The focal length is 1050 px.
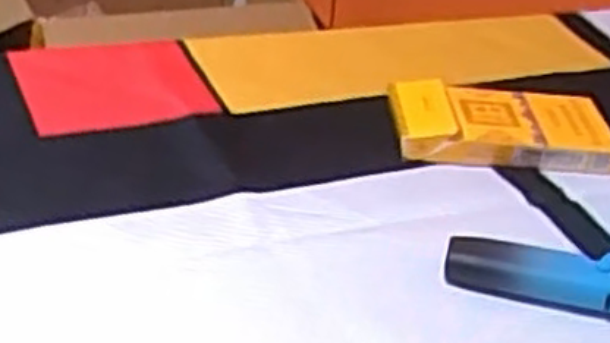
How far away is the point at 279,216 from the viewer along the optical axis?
1.385ft

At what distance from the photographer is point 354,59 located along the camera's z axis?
1.959 feet

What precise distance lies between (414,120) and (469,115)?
0.084 feet

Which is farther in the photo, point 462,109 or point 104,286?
point 462,109

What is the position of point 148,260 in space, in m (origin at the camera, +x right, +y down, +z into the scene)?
(-0.058, 0.033, 0.395)

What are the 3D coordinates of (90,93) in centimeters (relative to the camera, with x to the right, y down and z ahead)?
(-10.0, -3.6, 49.5)

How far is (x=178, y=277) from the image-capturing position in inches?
15.35

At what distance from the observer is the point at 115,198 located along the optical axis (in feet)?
1.360

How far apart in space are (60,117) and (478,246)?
196mm

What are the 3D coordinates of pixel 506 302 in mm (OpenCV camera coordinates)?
(74, 48, 384)

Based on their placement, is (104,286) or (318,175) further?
(318,175)

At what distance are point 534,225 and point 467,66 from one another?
18.6 centimetres

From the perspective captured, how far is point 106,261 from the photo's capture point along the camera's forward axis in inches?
15.51

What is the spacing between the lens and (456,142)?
46.5 centimetres

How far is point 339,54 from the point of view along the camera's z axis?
595 mm

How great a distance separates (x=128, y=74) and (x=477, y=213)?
0.595ft

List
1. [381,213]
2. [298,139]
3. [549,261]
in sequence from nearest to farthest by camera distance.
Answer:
[549,261] < [381,213] < [298,139]

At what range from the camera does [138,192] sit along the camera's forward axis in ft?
1.376

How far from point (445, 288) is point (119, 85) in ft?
0.648

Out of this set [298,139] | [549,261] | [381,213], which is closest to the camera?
[549,261]

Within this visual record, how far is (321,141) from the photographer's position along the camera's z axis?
0.478 m

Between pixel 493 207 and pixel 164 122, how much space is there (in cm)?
15.1

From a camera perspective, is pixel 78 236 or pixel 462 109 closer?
pixel 78 236
